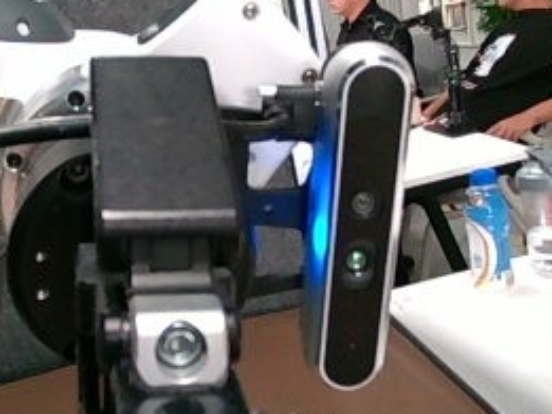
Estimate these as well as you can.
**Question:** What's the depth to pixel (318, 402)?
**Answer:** Estimated at 107.7 cm.

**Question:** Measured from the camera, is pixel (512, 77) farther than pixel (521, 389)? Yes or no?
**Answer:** Yes.

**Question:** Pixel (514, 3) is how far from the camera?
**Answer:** That's 311.8 cm.

